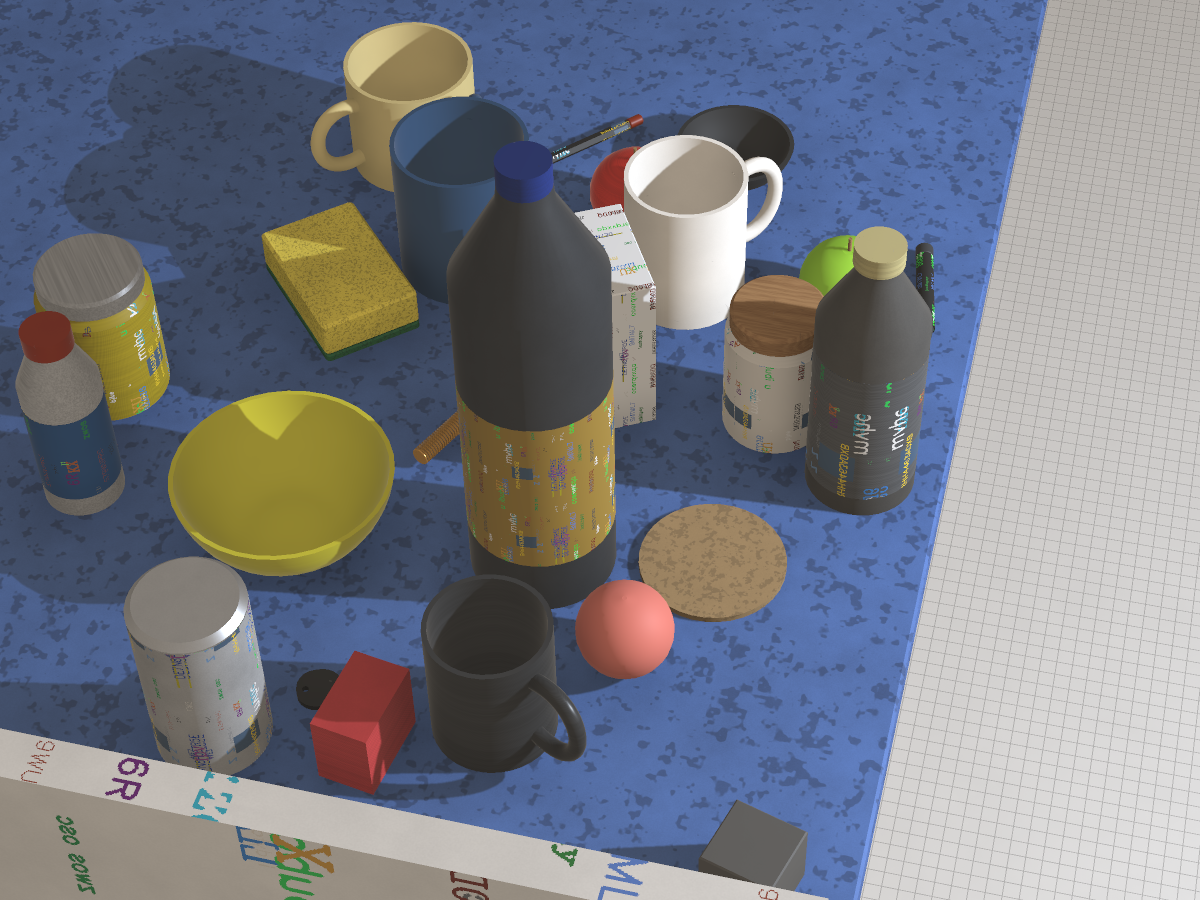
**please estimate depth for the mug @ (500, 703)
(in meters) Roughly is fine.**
About 1.3 m.

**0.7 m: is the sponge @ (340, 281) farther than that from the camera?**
yes

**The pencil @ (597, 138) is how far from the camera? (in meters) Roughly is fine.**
Somewhere near 1.7 m.

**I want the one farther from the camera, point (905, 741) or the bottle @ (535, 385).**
Point (905, 741) lies farther out.

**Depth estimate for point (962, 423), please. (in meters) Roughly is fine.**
Close to 2.5 m.

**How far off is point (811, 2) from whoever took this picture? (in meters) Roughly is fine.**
1.8 m.

